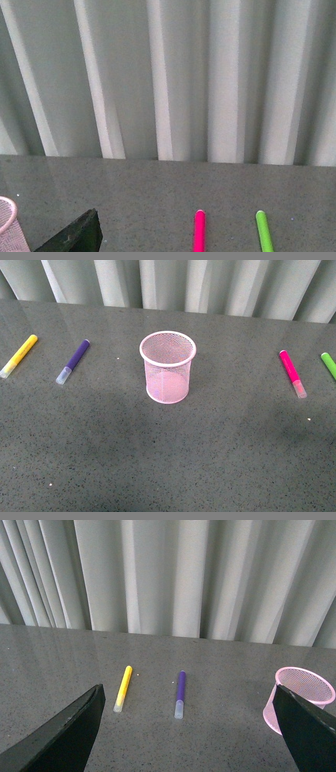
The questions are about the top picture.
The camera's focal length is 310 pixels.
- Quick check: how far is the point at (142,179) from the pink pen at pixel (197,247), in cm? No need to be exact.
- approximately 22 centimeters
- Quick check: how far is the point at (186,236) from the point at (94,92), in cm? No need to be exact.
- approximately 32 centimeters
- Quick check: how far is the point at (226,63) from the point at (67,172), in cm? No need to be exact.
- approximately 38 centimeters
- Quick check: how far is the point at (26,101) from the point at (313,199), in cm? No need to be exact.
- approximately 61 centimeters
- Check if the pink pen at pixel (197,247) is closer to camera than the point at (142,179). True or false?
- true
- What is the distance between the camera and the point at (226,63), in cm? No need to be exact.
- approximately 55 centimeters
